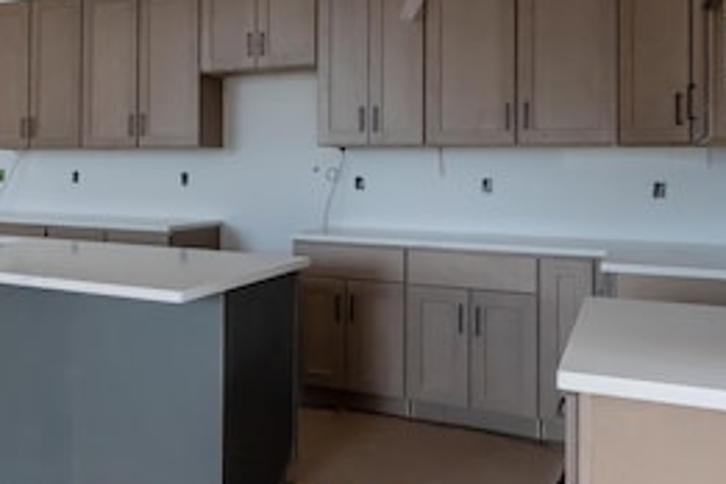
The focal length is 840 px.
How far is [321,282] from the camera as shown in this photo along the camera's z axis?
14.3 feet

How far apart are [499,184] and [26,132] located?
303 cm

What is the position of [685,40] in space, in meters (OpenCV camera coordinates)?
(1.33, -0.88, 3.83)

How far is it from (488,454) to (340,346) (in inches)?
34.2

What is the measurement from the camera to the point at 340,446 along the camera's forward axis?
12.6ft

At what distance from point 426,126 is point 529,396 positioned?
1.35 meters

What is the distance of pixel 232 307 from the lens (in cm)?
272

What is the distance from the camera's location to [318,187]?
4.91m

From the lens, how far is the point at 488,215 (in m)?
4.61

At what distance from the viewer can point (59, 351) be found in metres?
2.91

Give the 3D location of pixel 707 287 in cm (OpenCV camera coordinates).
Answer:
(122, 14, 344)

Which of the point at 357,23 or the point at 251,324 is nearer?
the point at 251,324

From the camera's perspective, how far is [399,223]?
477 centimetres

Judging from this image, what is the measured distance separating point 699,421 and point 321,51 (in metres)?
3.29

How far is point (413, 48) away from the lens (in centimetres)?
432

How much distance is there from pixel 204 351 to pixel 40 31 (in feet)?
11.2

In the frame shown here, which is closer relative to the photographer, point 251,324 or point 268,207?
point 251,324

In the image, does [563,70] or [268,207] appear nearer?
[563,70]

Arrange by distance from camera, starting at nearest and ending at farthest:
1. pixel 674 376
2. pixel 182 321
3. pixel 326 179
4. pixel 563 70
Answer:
pixel 674 376, pixel 182 321, pixel 563 70, pixel 326 179

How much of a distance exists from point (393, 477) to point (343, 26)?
2.26m

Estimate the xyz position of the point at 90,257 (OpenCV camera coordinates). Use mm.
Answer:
(-1024, 61, 3052)

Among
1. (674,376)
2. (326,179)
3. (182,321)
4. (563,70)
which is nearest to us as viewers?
(674,376)

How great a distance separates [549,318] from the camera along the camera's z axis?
3982 mm
